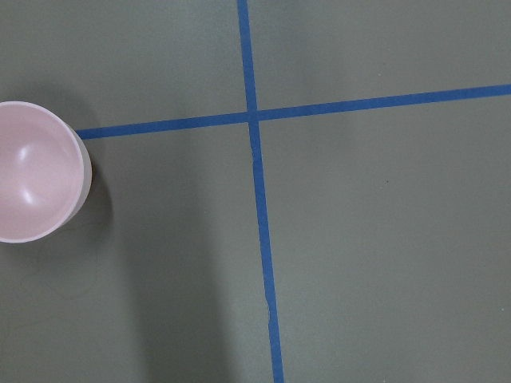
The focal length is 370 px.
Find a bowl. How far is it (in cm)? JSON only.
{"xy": [32, 182], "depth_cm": 36.5}
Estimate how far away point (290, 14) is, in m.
0.365
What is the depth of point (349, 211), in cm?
36.8
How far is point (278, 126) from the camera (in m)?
0.367
